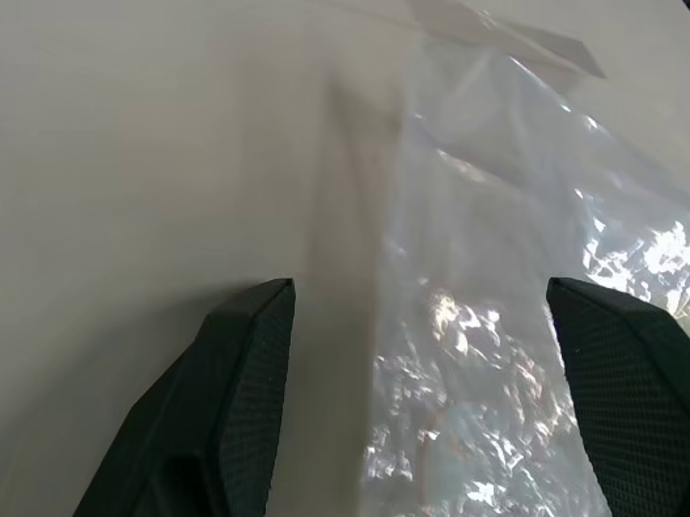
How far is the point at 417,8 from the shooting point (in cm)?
18.9

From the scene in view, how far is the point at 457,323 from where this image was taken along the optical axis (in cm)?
12.4

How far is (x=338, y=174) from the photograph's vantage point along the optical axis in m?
0.13

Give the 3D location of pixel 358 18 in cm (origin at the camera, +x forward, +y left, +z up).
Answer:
(16.5, -0.4, 7.7)

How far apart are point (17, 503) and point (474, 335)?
93 mm

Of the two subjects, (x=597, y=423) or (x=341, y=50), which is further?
(x=341, y=50)

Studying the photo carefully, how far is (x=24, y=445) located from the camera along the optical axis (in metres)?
0.07

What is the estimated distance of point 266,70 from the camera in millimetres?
133

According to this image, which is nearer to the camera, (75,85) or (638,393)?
(638,393)

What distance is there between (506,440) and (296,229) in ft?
0.22

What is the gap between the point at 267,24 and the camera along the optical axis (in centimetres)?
14.1

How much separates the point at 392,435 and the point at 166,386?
0.05m

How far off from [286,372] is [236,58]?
3.17 inches

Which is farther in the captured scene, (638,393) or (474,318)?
(474,318)

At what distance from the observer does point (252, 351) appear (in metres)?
0.07

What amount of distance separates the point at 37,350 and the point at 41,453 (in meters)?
0.01

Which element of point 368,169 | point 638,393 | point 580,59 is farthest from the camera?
point 580,59

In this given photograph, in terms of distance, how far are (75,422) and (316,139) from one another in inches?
3.24

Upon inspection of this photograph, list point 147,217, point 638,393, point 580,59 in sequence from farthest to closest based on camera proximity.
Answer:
point 580,59 > point 147,217 > point 638,393

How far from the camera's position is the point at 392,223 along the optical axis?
131 millimetres

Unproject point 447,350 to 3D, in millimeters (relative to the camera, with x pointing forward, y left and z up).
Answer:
(119, -23, -21)

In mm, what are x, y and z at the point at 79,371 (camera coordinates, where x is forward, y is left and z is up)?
(82, 41, -17)

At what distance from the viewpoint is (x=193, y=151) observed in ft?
0.36
